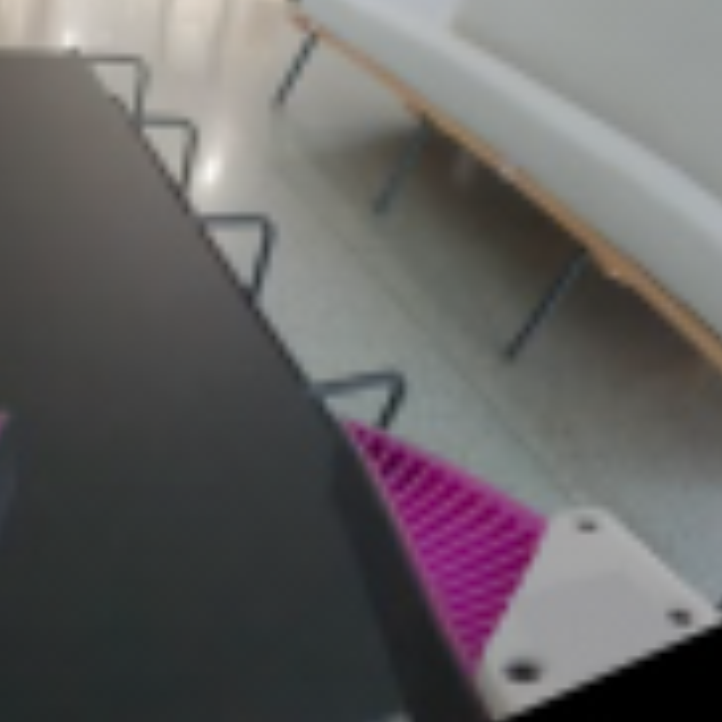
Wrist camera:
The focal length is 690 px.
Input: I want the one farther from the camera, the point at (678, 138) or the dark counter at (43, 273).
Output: The point at (678, 138).
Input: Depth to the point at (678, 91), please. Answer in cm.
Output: Approximately 155.2 cm.
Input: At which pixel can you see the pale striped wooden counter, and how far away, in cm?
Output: No pale striped wooden counter in this image.
